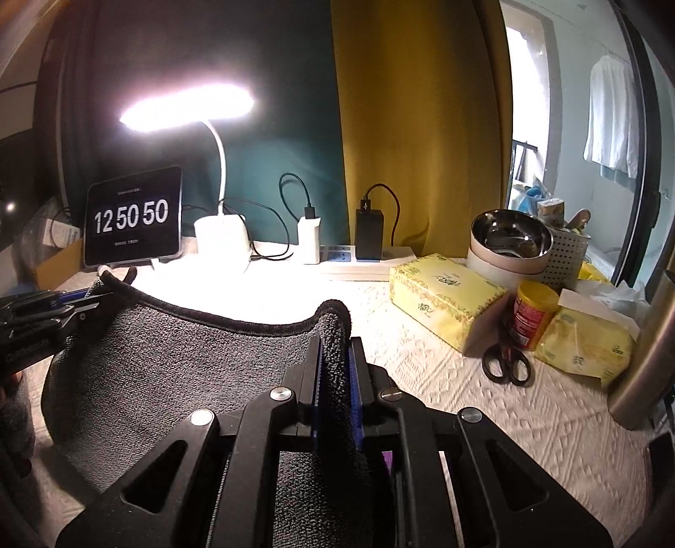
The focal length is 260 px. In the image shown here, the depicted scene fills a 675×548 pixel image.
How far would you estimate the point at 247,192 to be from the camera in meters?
0.41

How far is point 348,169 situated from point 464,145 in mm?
186

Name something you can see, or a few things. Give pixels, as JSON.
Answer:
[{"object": "worktop", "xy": [485, 405]}]

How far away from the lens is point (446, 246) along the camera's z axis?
1.306ft

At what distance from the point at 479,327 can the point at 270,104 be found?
41.1 centimetres

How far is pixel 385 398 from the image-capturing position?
0.07 metres

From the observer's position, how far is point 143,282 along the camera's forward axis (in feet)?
1.16

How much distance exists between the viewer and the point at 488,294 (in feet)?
0.80

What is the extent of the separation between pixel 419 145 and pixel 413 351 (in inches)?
10.93

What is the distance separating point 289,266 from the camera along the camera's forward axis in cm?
41.4

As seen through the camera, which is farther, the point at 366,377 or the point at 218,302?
the point at 218,302

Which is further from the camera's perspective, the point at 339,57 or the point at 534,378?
the point at 339,57

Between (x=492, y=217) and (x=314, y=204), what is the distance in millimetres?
277

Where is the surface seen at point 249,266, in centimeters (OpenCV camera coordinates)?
(-13.8, -1.5, 41.1)

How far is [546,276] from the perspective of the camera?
28.5 centimetres

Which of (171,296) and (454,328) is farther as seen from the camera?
(171,296)

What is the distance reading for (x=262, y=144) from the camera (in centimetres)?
36.5

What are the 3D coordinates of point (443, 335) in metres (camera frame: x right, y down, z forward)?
(0.117, 0.064, 0.256)
